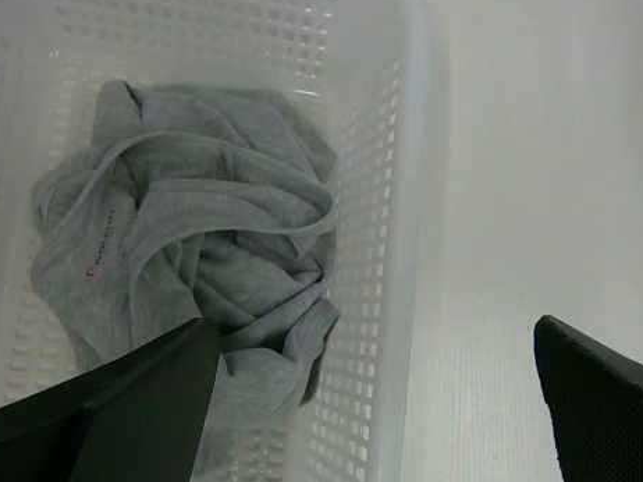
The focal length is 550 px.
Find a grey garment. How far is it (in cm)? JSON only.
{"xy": [191, 213], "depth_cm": 26.7}
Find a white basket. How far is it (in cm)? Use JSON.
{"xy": [34, 14], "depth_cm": 31.7}
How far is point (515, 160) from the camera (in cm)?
40.8
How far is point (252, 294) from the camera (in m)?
0.294
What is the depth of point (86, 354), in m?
0.280
